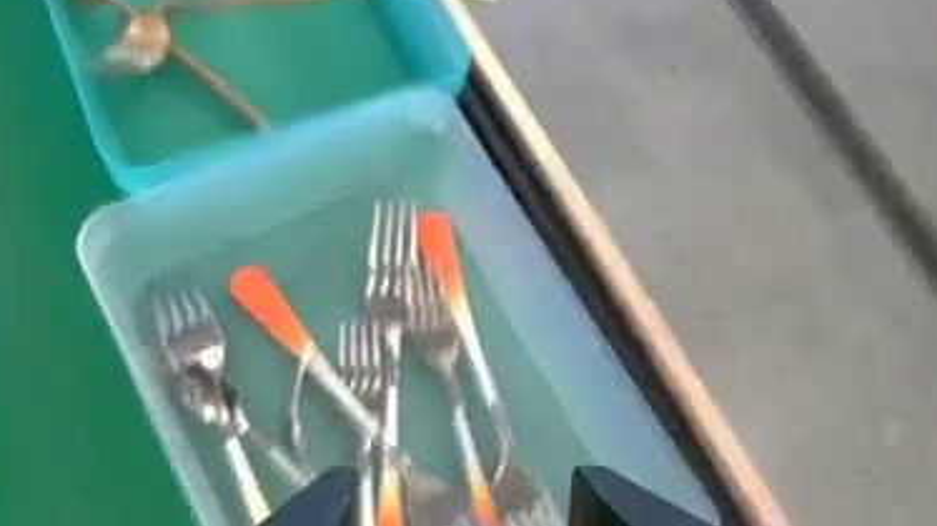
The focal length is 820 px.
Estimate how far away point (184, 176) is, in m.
0.363
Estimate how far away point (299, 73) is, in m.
0.465
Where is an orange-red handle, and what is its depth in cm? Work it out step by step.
Position in the image: (251, 286)
Opposite edges: (238, 269), (304, 351)
Size in pixels = √((304 − 238)² + (351 − 269)²) = 105 px
Actual size ≈ 5.5 cm
Depth = focal length × actual size / size in pixels = 820 × 5.5 / 105 = 43.0 cm
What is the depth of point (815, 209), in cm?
119.6
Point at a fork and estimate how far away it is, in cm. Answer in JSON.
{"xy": [524, 502], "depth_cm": 39.4}
